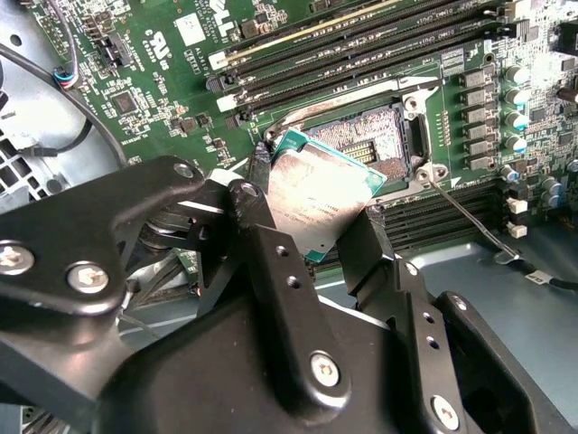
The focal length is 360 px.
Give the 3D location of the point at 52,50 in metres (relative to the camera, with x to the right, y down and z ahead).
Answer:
(-0.129, -0.090, 0.194)

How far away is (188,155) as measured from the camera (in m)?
0.22

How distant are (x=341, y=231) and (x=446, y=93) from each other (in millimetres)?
112

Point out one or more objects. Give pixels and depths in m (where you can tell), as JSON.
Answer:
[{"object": "thin wire locking lever", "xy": [470, 218]}, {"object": "cpu", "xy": [318, 200], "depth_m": 0.142}]

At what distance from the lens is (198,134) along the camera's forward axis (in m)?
0.21

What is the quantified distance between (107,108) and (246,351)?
190mm

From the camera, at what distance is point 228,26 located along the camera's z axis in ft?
0.60

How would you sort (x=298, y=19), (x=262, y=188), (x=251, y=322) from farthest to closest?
1. (x=298, y=19)
2. (x=262, y=188)
3. (x=251, y=322)

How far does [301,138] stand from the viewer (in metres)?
0.14

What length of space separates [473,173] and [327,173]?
0.14 metres

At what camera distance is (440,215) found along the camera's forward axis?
0.798ft

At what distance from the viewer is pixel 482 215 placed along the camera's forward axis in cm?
24.2

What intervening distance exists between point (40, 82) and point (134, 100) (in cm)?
6.2

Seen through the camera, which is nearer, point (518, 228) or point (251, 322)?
point (251, 322)

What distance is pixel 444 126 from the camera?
0.21 metres

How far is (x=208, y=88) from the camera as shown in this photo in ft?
0.63

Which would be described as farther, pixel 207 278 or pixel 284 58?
pixel 284 58

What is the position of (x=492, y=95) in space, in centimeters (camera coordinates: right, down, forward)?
(11.6, -6.8, 20.0)
